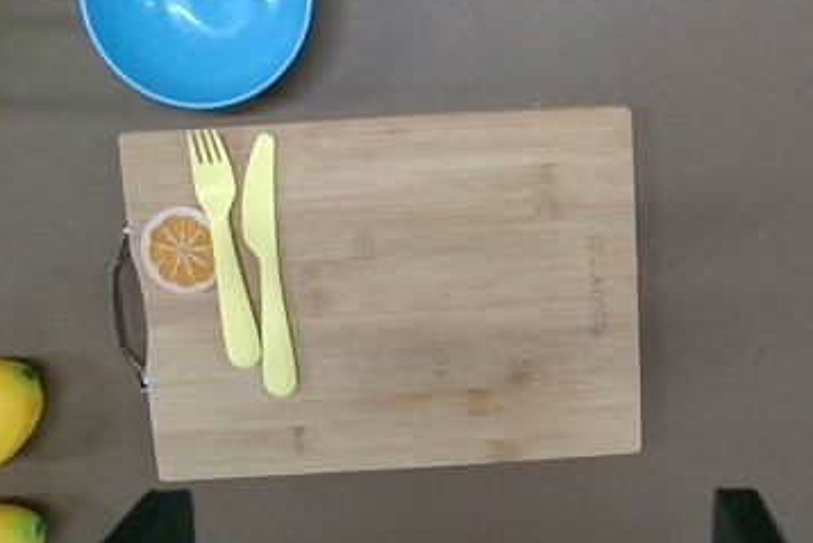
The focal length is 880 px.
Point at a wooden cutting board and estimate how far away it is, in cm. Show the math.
Location: (462, 244)
Opposite edges: (146, 307), (636, 279)
Span in the image = sqrt((636 - 146)^2 + (307 - 279)^2) = 491 px
True span: about 32.1 cm
Depth = focal length * true span / span in the image = 880 * 32.1 / 491 = 57.5 cm
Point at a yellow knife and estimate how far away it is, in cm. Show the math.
Location: (260, 189)
Opposite edges: (254, 143), (280, 396)
Span in the image = sqrt((280 - 254)^2 + (396 - 143)^2) = 254 px
True span: about 16.8 cm
Depth = focal length * true span / span in the image = 880 * 16.8 / 254 = 58.2 cm
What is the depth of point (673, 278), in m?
0.597
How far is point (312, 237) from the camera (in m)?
0.571
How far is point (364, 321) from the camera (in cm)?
58.0
